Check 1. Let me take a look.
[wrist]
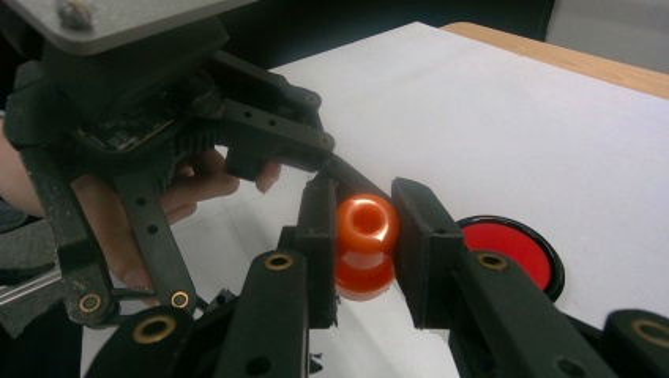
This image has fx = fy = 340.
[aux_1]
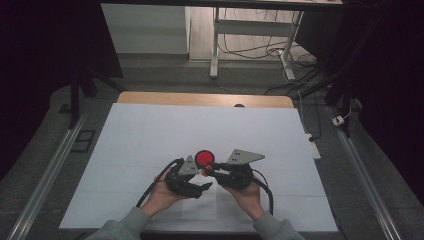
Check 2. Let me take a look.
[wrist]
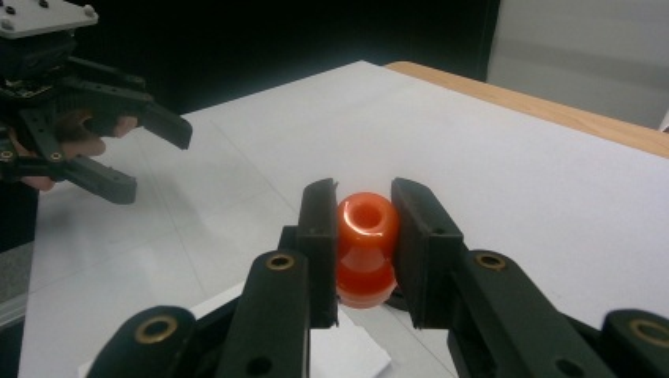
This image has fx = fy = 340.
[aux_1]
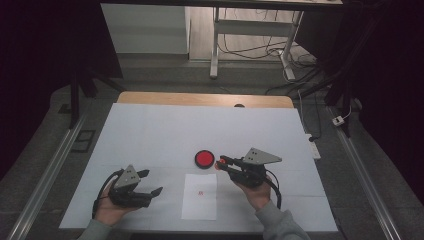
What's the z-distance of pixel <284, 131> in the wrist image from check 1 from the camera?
Around 13.5 centimeters
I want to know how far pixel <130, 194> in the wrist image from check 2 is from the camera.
Around 23.6 centimeters
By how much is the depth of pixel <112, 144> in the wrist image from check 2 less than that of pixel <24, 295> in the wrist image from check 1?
61.4 centimeters
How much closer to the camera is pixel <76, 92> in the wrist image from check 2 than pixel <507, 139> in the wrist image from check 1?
5.2 centimeters
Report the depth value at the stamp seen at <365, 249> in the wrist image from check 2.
Around 9.0 centimeters
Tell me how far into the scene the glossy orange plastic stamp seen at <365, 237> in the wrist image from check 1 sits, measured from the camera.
Around 9.0 centimeters
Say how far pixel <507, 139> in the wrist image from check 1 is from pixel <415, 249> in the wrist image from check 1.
Around 26.6 centimeters
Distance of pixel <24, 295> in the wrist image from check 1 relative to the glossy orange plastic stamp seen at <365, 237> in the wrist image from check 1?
Around 139.2 centimeters
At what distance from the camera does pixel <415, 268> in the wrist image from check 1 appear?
Around 7.7 centimeters
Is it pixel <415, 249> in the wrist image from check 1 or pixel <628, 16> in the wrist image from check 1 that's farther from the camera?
Pixel <628, 16> in the wrist image from check 1
